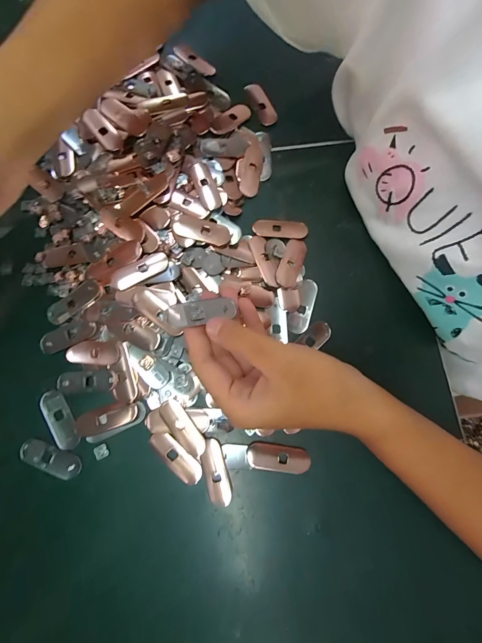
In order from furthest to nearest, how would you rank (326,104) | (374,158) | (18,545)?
(326,104)
(18,545)
(374,158)

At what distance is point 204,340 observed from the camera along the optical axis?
0.21m

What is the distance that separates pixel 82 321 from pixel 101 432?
0.305ft

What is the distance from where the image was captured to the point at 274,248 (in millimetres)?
284

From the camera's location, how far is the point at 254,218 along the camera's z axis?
0.975ft

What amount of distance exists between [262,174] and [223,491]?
0.925 ft

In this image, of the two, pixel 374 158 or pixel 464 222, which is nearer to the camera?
pixel 464 222

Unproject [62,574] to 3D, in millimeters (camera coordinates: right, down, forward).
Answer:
(-178, 253, 314)

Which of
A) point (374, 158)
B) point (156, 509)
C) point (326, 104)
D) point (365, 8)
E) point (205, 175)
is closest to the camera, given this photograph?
point (365, 8)

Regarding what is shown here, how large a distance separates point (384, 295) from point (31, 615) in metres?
0.43

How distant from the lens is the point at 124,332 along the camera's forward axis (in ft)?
0.86

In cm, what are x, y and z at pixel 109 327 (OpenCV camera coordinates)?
(-11.1, 0.5, 26.4)

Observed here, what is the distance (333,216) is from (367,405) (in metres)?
0.19

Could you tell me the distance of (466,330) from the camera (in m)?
0.24

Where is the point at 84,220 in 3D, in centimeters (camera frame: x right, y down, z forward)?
(-14.2, -9.1, 28.5)

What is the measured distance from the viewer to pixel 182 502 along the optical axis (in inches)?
16.66

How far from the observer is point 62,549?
330mm

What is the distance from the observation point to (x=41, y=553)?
0.32 m

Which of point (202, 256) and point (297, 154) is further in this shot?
point (297, 154)

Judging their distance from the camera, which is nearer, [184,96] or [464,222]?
[464,222]

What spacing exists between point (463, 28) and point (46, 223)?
0.33 metres

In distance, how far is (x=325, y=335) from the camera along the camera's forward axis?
0.28 metres

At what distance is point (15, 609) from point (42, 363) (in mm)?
219
